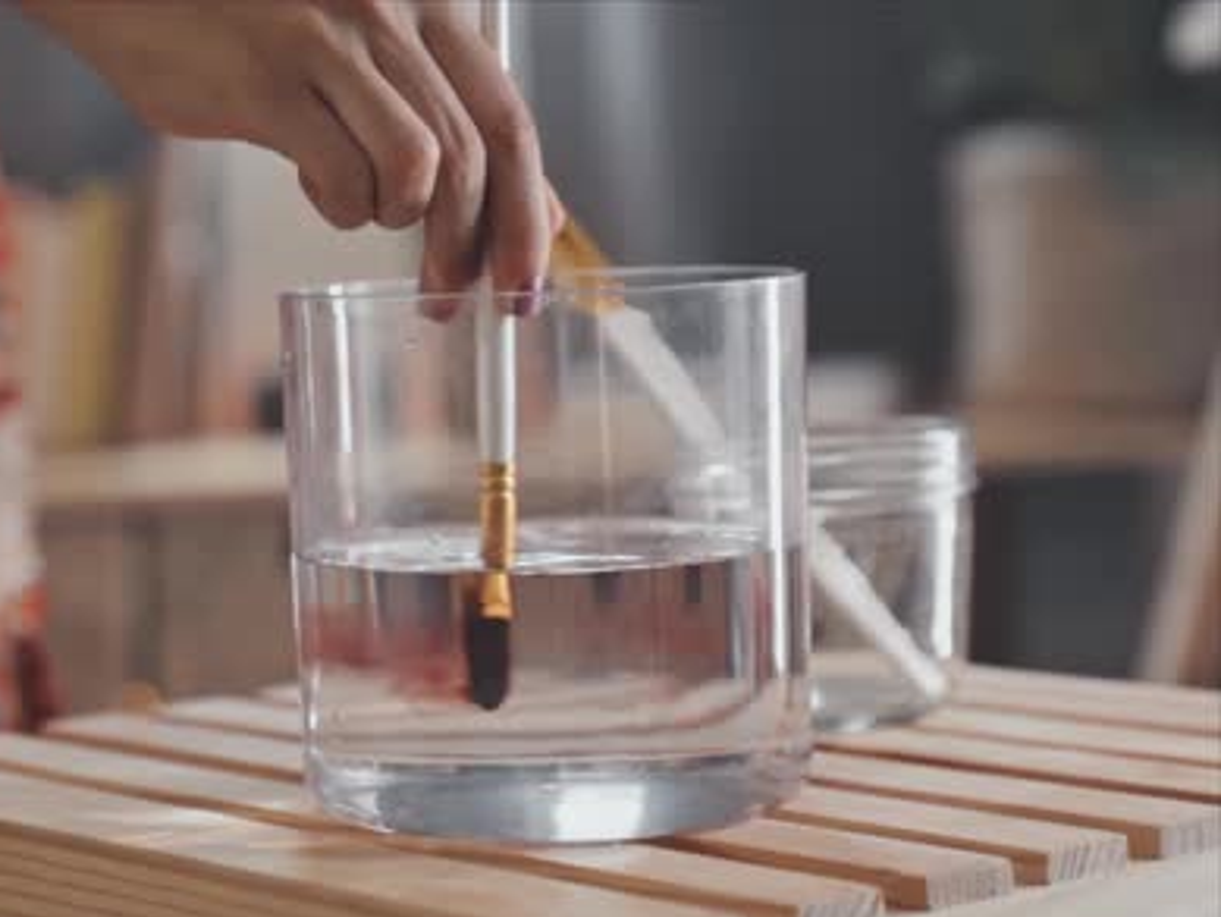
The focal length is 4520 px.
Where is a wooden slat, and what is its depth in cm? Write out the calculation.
Location: (732, 843)
Edge pixels: (73, 730), (1005, 880)
Span in pixels = √((1005 − 73)² + (880 − 730)²) = 944 px
True span ≈ 24.8 cm
Distance from the camera = focal length × true span ÷ span in pixels = 4520 × 24.8 ÷ 944 = 118.7 cm
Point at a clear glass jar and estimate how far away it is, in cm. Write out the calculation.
Location: (585, 566)
Edge pixels: (541, 836), (566, 284)
Span in pixels = √((566 − 541)² + (836 − 284)²) = 553 px
True span ≈ 15.0 cm
Distance from the camera = focal length × true span ÷ span in pixels = 4520 × 15.0 ÷ 553 = 122.6 cm
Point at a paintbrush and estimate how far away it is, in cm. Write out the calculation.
Location: (710, 431)
Edge pixels: (554, 243), (936, 695)
Span in pixels = √((936 − 554)² + (695 − 243)²) = 592 px
True span ≈ 17.4 cm
Distance from the camera = focal length × true span ÷ span in pixels = 4520 × 17.4 ÷ 592 = 132.9 cm
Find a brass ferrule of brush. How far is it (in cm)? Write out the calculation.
Location: (497, 541)
Edge pixels: (497, 466), (497, 617)
Span in pixels = 617 − 466 = 151 px
True span ≈ 4.1 cm
Distance from the camera = focal length × true span ÷ span in pixels = 4520 × 4.1 ÷ 151 = 122.7 cm
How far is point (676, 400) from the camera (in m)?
1.234
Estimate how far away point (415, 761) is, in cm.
123.1
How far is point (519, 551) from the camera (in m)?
1.230
